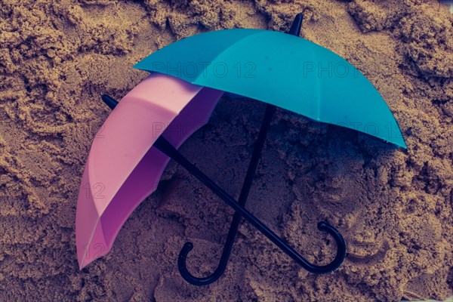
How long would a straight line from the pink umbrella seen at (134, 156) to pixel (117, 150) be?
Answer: 0.7 centimetres
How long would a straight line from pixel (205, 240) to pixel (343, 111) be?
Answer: 8.3 centimetres
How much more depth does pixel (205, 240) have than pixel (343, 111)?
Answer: 5.1 centimetres
